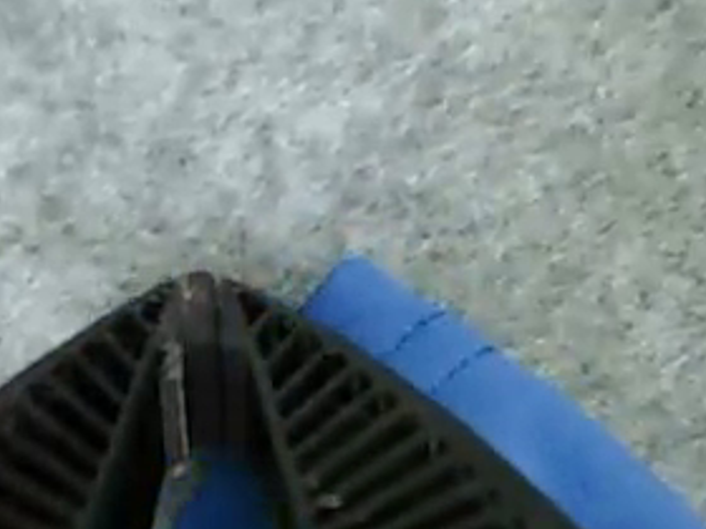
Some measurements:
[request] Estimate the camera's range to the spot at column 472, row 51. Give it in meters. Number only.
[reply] 0.123
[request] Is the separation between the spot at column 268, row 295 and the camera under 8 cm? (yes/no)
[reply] no
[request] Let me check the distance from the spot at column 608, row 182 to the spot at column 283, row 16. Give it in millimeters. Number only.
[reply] 43
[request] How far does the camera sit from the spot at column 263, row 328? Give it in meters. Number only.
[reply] 0.116
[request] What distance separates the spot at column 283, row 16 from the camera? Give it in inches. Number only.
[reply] 4.5
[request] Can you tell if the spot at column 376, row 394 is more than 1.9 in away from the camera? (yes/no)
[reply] yes
